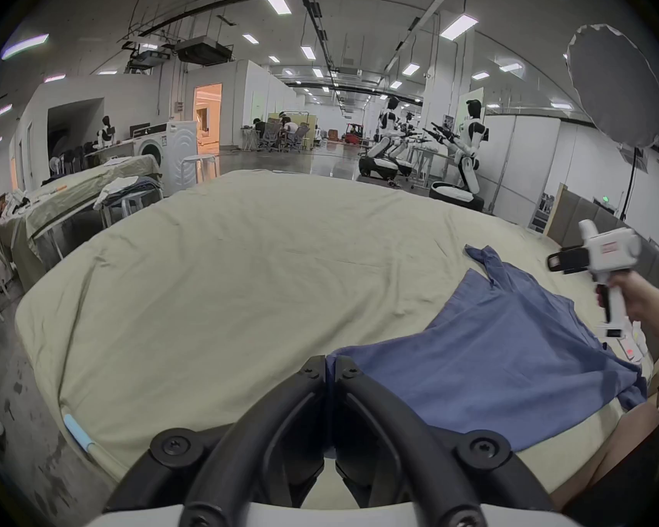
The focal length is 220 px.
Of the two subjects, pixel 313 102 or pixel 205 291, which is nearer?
pixel 205 291

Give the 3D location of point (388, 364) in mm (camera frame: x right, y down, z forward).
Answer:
(56, 95, 188)

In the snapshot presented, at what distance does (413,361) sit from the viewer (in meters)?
0.192

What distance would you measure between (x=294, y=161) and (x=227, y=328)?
5169 millimetres

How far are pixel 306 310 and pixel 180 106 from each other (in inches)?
340.41

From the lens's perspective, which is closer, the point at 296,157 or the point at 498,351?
the point at 498,351

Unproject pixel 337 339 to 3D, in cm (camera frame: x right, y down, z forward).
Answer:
(0.9, 8.6, 23.7)

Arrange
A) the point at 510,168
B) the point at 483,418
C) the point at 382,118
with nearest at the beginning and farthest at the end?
the point at 483,418, the point at 510,168, the point at 382,118

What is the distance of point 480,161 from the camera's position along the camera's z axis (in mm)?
3276

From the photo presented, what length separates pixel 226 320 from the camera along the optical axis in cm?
23.7

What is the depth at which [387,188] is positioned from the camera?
39.05 inches

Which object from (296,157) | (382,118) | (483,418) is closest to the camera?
(483,418)

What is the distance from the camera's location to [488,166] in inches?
118.81

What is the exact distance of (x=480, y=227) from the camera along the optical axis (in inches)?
29.06

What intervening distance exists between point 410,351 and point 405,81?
915.3cm

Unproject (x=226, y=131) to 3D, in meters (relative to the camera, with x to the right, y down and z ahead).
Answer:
(-3.434, -4.356, 5.880)

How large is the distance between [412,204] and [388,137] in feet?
11.104

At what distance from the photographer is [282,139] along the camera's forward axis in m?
5.970

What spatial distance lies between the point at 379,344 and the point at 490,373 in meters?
0.135

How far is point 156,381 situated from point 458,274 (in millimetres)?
504

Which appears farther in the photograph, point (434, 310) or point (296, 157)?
point (296, 157)

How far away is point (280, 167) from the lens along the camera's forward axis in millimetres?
4106

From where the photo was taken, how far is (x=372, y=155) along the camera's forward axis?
3.670m
